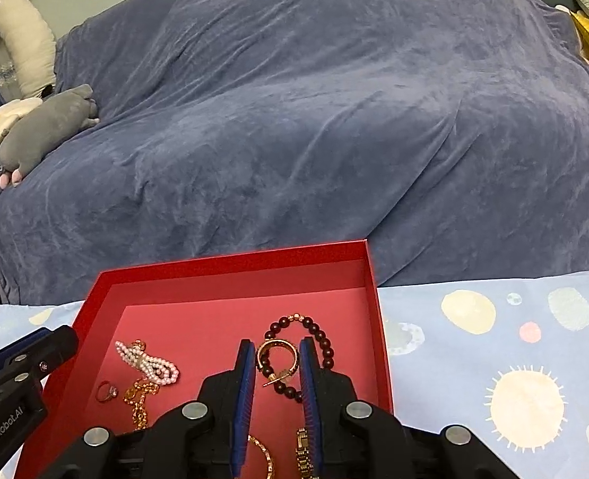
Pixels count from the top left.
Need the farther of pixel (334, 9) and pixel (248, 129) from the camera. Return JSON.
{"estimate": "pixel (334, 9)"}
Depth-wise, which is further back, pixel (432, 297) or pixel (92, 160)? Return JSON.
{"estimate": "pixel (92, 160)"}
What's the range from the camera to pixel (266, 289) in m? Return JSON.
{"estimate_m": 0.267}
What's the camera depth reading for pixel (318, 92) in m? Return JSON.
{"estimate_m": 0.685}
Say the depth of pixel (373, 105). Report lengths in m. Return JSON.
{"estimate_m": 0.609}
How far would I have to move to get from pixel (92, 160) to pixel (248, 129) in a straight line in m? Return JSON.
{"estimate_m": 0.428}
